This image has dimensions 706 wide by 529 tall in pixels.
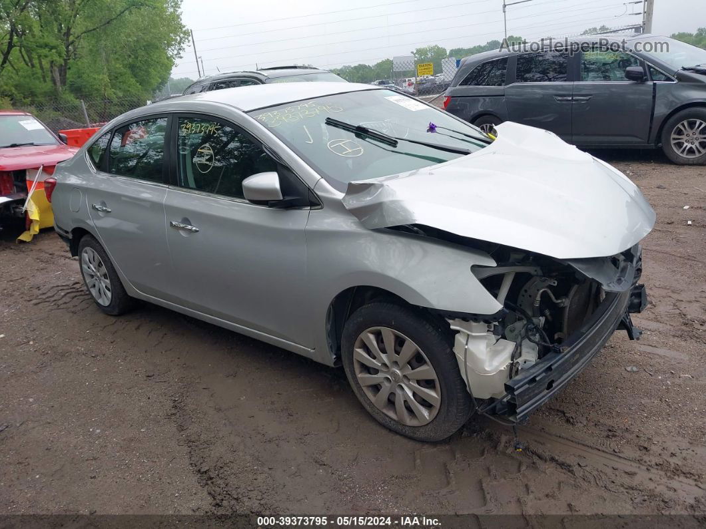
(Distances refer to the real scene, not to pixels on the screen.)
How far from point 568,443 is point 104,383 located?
9.79 feet

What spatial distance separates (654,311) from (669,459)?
5.69 feet

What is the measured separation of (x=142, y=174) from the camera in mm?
4281

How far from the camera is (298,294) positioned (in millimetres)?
3273

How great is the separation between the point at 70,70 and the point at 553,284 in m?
31.6

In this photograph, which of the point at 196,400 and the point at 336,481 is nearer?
the point at 336,481

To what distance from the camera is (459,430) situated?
3168 mm

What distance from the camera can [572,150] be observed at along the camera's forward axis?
12.5 ft

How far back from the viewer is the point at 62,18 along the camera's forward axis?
26062 millimetres

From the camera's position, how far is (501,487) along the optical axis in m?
2.72

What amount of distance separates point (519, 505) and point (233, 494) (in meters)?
1.34

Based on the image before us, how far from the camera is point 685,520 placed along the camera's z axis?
2443 millimetres

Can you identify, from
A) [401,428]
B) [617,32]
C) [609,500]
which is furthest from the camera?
[617,32]

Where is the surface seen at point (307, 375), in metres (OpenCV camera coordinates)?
(-0.30, 0.73, 3.86)

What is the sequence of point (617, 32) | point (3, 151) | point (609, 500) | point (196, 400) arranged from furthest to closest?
point (617, 32) → point (3, 151) → point (196, 400) → point (609, 500)

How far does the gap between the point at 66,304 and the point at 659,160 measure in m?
8.27

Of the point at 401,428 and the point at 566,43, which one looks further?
the point at 566,43

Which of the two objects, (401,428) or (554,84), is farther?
(554,84)

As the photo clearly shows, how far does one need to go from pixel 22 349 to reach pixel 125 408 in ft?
5.16

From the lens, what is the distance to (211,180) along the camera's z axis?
148 inches

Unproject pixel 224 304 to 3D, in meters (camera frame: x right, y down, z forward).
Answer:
(-0.82, 0.26, 3.74)

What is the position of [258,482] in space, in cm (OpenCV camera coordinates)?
(-47, 108, 291)

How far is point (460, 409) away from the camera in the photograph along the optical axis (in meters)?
2.81
